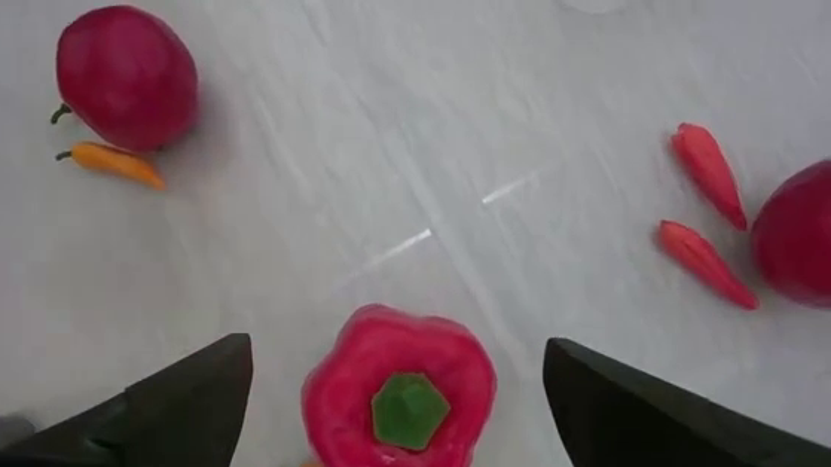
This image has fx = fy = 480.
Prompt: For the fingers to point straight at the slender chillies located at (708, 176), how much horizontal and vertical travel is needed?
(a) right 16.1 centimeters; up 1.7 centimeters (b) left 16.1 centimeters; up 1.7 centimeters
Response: (a) right 16.1 centimeters; up 1.7 centimeters

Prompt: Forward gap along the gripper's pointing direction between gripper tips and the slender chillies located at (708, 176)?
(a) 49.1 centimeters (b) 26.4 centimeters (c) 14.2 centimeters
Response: (c) 14.2 centimeters

